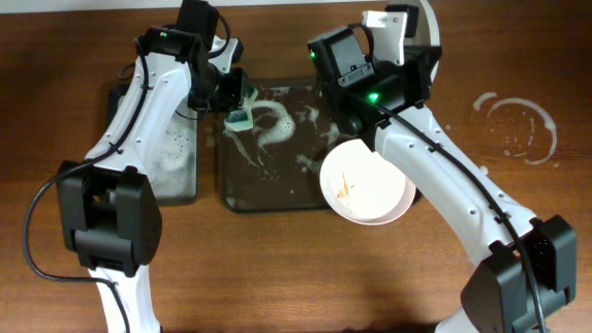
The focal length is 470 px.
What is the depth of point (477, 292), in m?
0.46
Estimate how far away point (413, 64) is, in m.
0.63
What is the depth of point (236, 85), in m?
0.77
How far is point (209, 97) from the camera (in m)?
0.76
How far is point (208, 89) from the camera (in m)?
0.73
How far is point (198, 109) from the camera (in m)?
0.80
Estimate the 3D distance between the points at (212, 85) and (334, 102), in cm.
21.2
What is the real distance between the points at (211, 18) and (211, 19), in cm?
0.2
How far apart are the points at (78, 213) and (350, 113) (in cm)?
32.3
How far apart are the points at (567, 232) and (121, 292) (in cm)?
48.4
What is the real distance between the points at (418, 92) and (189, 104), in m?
0.38
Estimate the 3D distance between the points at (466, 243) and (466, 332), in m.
0.18
